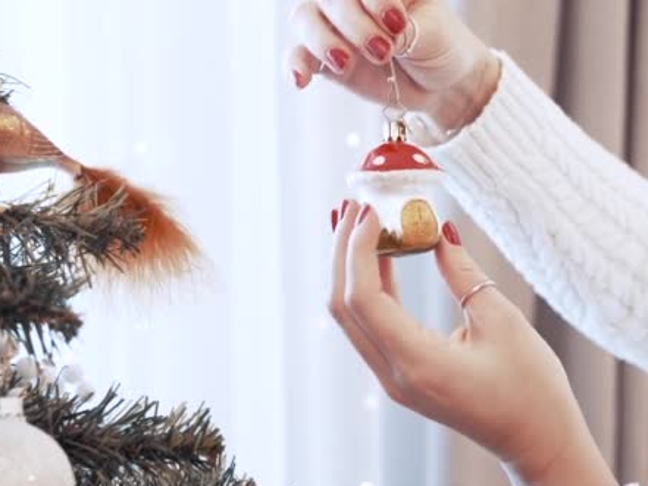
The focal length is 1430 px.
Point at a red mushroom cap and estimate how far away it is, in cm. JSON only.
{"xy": [397, 157], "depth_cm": 71.3}
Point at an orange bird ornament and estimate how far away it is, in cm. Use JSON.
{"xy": [31, 149], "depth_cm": 60.0}
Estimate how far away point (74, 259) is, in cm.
59.8
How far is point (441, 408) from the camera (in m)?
0.72
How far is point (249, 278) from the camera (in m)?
1.06
